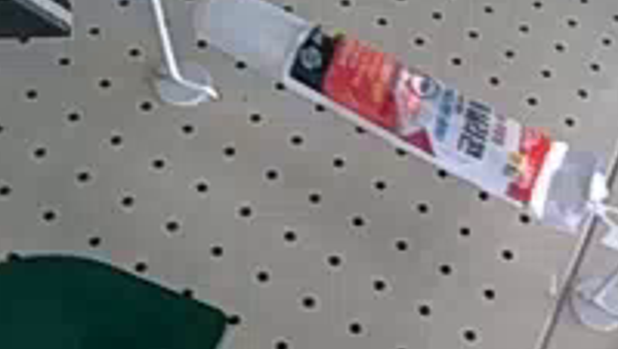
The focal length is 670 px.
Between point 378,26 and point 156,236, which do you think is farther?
point 378,26

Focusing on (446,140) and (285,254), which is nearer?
(446,140)

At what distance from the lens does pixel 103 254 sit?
369 mm

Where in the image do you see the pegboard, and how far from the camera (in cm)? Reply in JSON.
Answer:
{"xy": [366, 298], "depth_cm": 36.8}

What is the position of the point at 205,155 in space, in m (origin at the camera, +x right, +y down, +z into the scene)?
(-0.059, -0.010, 0.406)

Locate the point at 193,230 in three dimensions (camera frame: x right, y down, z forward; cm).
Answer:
(-6.3, 3.2, 38.1)

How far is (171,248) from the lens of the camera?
0.374m

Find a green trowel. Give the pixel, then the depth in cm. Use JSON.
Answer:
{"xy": [88, 344], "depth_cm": 25.2}

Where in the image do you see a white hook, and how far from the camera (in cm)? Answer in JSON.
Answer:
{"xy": [601, 307], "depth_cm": 37.2}

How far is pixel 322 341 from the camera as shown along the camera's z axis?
1.162ft

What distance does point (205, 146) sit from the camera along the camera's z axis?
0.409 meters

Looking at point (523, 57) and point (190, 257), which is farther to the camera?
point (523, 57)

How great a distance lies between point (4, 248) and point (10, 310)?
12.4 centimetres

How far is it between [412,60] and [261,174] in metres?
0.136

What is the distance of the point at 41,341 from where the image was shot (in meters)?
0.250

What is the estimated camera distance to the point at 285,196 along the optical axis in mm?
397

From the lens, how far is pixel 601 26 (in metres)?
0.495

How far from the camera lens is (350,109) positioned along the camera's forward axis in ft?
1.058

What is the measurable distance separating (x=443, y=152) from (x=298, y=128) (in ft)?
0.431

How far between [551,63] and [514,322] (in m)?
0.200

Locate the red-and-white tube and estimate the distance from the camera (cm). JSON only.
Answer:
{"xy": [427, 112], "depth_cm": 31.5}
